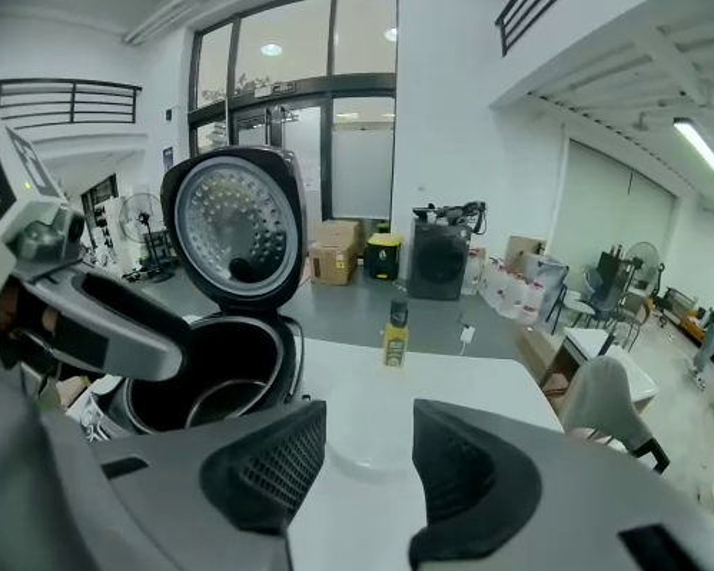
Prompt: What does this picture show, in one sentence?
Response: It shows a gripper's view of a white table with an open rice cooker and a small yellow bottle, in a large bright workspace.

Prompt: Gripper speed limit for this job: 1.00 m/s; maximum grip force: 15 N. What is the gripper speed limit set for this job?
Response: 1.00 m/s

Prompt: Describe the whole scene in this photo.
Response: A gripper with two dark, textured fingers reaches over a white table, where a small bottle of yellow liquid stands near an open rice cooker. Another piece of robotic equipment is visible on the left. Behind the table is a bright room with white walls, tall windows, cardboard boxes, fans, chairs and a large black speaker-like box.

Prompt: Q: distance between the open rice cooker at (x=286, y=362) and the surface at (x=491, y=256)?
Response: roughly 3.17 m

